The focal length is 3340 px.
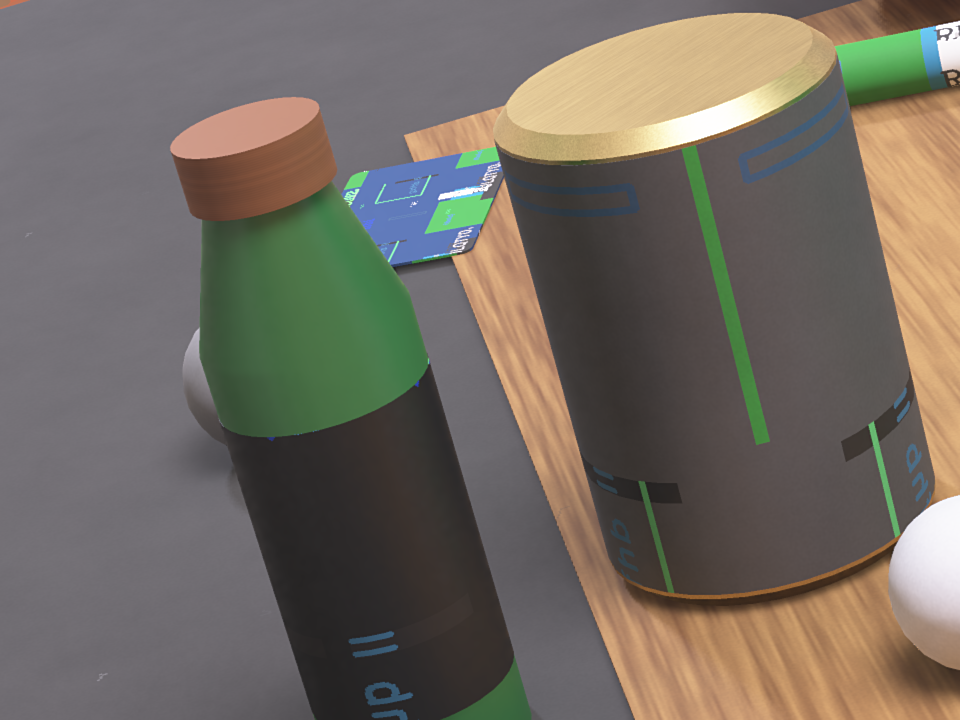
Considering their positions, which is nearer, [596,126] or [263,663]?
[596,126]

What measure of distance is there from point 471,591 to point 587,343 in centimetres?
6.1

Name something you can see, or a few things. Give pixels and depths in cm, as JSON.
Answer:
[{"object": "bottle", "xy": [339, 432], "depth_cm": 64.7}]

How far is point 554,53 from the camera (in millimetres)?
1113

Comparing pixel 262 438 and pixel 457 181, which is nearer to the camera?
pixel 262 438

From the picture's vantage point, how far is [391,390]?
25.58 inches

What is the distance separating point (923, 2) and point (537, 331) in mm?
236

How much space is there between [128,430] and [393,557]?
0.842 ft

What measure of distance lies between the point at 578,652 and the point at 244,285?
4.95 inches

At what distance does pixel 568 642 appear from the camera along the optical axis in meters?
0.721

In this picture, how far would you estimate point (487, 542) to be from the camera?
2.552 ft

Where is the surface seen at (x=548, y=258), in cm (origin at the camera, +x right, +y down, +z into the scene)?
(1.4, -2.1, 69.4)

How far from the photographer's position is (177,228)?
104.8cm

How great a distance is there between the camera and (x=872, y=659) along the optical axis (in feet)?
2.217

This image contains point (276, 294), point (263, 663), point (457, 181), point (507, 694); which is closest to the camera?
point (276, 294)

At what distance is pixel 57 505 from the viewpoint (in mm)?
866

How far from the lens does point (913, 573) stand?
646mm

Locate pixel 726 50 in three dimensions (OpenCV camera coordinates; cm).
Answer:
(5.2, -6.5, 70.1)
